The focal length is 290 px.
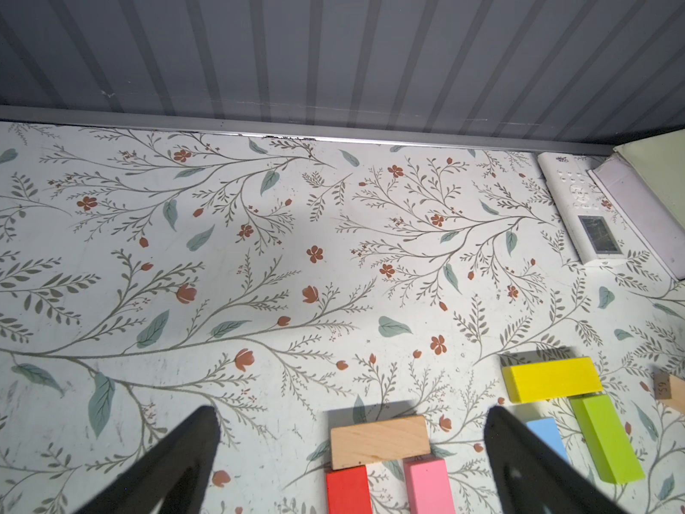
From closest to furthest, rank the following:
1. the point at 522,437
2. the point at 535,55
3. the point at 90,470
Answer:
the point at 522,437 → the point at 90,470 → the point at 535,55

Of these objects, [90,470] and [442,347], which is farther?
[442,347]

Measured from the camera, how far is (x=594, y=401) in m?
0.25

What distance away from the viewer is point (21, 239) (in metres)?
0.25

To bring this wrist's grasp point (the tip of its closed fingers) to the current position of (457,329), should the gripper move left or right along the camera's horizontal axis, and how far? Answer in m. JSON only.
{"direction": "right", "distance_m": 0.110}

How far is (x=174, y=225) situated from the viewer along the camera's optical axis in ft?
0.91

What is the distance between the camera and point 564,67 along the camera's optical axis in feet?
1.16

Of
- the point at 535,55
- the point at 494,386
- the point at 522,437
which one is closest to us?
the point at 522,437

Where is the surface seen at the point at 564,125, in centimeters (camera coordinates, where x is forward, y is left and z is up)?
(43.7, -34.4, 19.0)

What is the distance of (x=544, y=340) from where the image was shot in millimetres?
287

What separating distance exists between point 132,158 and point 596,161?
1.982 feet

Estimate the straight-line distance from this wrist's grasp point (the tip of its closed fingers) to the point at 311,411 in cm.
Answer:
15.1

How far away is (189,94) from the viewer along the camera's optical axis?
0.34 meters

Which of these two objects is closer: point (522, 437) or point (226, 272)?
point (522, 437)

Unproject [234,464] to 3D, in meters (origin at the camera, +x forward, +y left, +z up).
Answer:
(0.209, 0.077, -0.139)

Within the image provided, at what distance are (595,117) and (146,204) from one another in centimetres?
61.2

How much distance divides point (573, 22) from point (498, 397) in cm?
38.2

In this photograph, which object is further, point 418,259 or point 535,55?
point 535,55

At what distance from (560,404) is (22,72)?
2.020ft

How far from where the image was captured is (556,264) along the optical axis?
0.33 metres

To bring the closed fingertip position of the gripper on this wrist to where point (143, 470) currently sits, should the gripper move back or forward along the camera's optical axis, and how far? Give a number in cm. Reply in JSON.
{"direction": "back", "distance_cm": 2.7}

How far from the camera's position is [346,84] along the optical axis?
35.0 cm

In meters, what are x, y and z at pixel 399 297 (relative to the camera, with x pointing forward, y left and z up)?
(0.282, -0.057, -0.037)

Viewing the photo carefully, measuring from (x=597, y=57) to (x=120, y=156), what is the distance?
0.56 metres

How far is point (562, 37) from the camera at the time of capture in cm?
32.3

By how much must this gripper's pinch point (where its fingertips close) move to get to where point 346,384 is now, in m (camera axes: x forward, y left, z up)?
(0.146, -0.001, -0.050)

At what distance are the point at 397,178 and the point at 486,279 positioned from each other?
5.77 inches
